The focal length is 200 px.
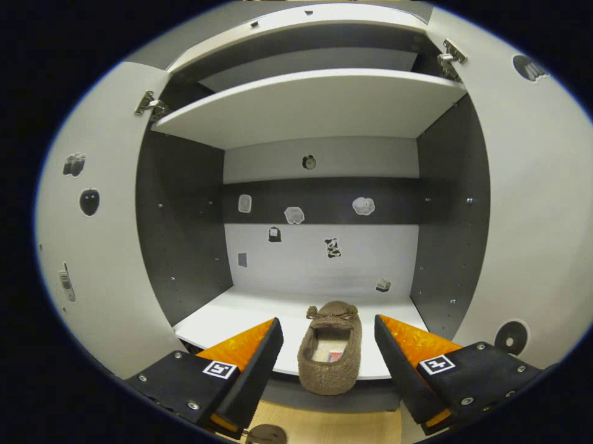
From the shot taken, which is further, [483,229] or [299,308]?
[299,308]

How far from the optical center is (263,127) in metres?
0.367

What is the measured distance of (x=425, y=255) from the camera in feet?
1.142

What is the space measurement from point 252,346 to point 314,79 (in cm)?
32.2

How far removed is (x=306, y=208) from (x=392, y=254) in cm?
24.5

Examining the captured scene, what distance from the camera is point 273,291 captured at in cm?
53.2

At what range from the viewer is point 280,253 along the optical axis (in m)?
0.508

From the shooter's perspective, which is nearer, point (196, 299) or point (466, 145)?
point (466, 145)

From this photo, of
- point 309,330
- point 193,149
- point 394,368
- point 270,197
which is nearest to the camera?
point 394,368

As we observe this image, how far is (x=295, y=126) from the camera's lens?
1.227 feet

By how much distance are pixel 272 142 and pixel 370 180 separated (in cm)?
27.2

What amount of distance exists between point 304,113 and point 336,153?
160 millimetres

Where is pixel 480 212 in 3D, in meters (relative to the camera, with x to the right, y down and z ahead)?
(0.208, -0.015, 0.152)

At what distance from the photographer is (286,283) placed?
517mm

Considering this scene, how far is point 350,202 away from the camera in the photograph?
1.453ft

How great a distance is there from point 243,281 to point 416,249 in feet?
1.607

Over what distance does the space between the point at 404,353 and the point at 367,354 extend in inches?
9.56

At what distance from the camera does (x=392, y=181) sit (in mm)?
407

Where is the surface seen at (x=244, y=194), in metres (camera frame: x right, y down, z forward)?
(-0.139, -0.083, 0.512)

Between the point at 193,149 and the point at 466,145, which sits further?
the point at 193,149

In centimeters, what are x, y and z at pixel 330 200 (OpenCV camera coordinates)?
(8.0, -5.9, 45.5)

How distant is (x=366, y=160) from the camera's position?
41.9cm

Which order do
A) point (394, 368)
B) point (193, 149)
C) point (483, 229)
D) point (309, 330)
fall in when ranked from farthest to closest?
1. point (193, 149)
2. point (309, 330)
3. point (483, 229)
4. point (394, 368)
